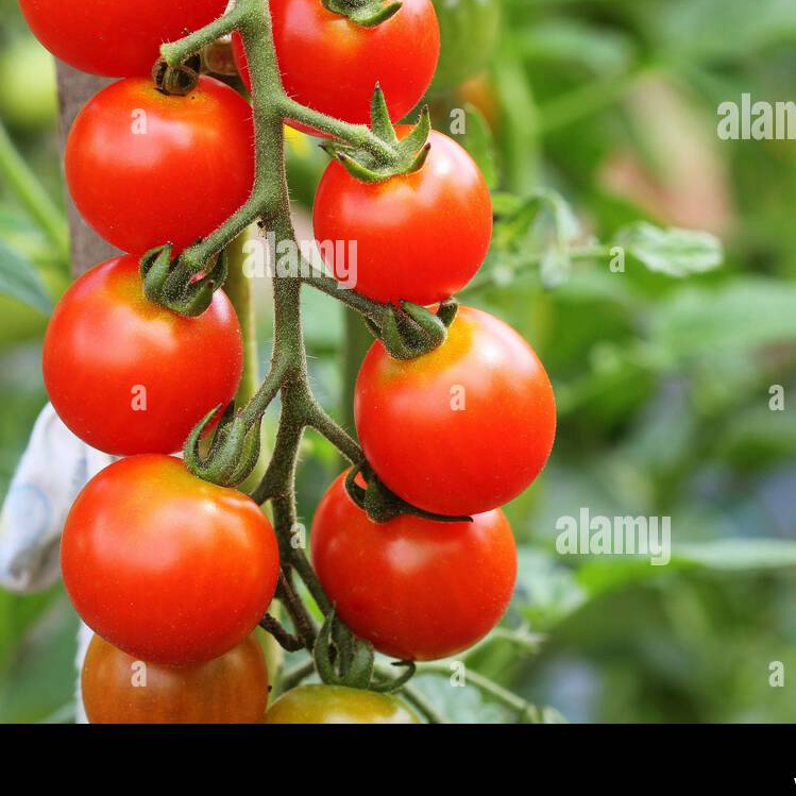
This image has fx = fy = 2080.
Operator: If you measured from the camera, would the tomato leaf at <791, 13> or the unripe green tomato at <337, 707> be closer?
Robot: the unripe green tomato
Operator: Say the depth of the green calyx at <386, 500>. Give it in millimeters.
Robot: 295 mm
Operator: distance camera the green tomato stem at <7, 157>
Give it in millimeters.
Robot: 427 mm
